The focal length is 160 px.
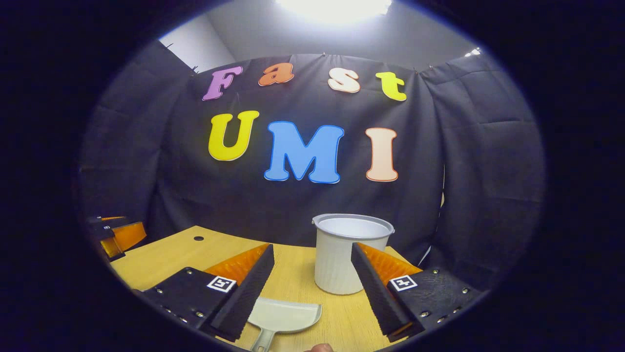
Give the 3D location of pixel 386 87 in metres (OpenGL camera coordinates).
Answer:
(0.401, 0.576, -0.651)

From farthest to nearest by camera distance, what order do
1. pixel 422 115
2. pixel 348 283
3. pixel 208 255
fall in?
pixel 422 115, pixel 208 255, pixel 348 283

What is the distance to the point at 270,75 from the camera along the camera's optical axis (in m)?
0.672

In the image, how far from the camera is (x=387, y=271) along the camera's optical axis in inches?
3.30

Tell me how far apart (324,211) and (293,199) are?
5.92 inches

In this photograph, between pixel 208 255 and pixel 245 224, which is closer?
pixel 208 255

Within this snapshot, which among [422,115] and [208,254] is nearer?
[208,254]

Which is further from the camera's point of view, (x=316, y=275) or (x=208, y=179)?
(x=208, y=179)

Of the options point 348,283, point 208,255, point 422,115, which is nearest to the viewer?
point 348,283

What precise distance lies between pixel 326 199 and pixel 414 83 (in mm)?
957

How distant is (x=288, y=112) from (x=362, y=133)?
0.364 meters

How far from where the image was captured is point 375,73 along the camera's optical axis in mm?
652

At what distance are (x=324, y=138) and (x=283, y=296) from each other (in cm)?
68.8

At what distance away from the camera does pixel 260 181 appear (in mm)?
672

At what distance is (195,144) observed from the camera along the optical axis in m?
0.669

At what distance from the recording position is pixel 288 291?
33.4 cm

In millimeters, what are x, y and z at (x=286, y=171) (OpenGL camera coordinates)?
(-117, 42, -671)

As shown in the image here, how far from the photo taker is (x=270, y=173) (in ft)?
2.200

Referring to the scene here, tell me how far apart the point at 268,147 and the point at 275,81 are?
1.439ft

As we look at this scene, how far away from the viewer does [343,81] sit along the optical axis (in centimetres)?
65.8

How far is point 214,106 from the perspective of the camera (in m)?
0.674

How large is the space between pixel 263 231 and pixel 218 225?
26.5 centimetres

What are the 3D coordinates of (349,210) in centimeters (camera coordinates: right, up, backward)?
(16.0, -15.8, -67.6)
